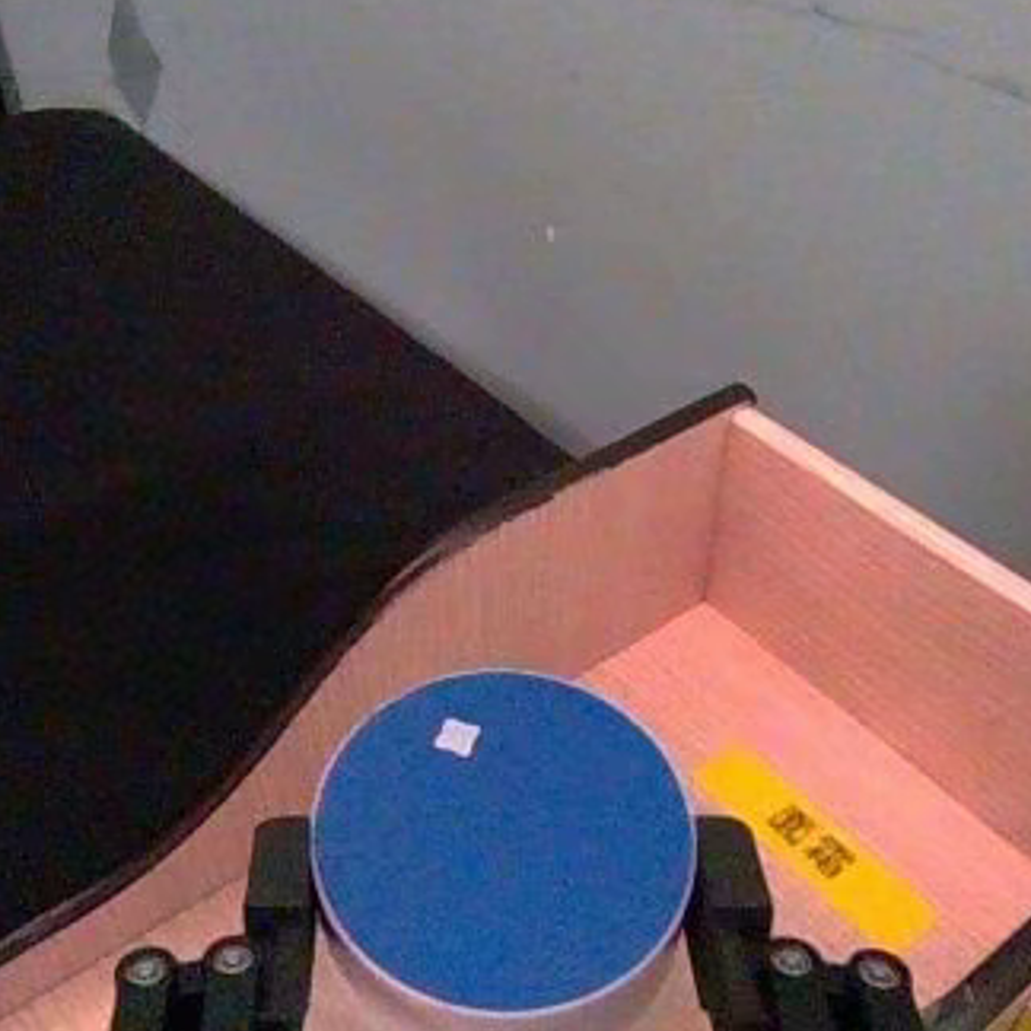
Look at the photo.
Could a parallel gripper set to 8 centimetres close around the blue lid? Yes or no? Yes.
What is the distance between the camera and the blue lid in centimeters? That's 15.2 centimetres.
